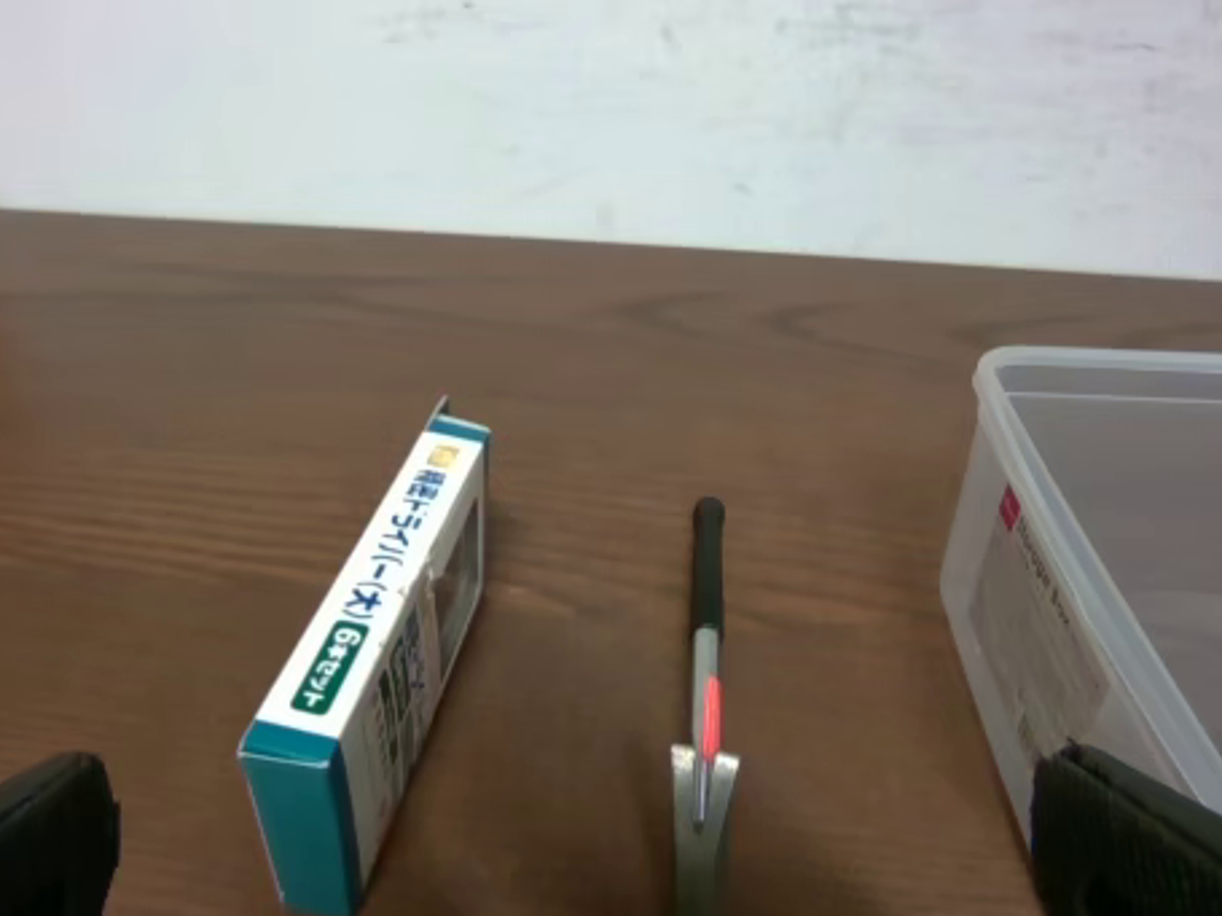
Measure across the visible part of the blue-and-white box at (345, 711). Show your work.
Actual size ≈ 14.6 cm
Edges: (276, 883), (463, 419)
Size in pixels = sqrt((463 - 276)^2 + (883 - 419)^2) = 500 px
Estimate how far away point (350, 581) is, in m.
0.23
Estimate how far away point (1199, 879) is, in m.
0.07
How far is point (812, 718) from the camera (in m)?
0.30
